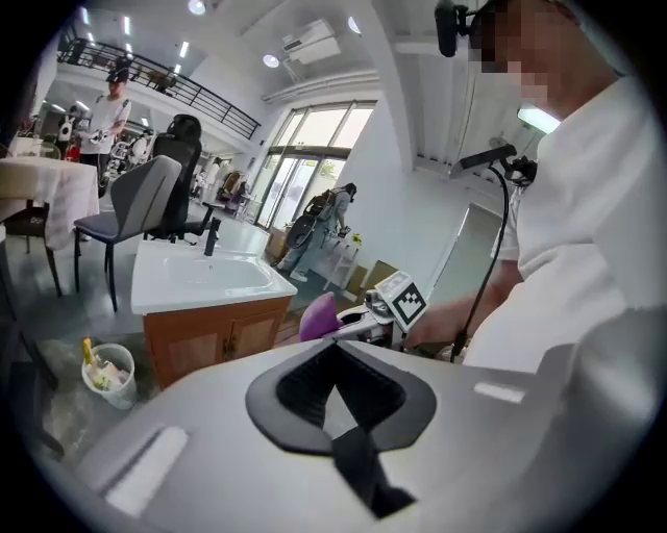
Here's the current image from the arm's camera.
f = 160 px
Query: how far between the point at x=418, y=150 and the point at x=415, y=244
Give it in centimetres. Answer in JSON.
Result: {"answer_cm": 164}
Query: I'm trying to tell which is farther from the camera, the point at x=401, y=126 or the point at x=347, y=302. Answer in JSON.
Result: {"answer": "point at x=347, y=302"}
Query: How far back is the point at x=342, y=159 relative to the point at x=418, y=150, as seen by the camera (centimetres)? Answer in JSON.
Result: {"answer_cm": 130}
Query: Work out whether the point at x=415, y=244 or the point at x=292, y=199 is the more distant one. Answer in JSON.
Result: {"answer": "point at x=292, y=199"}
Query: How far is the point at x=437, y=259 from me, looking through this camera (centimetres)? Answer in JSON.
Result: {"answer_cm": 224}
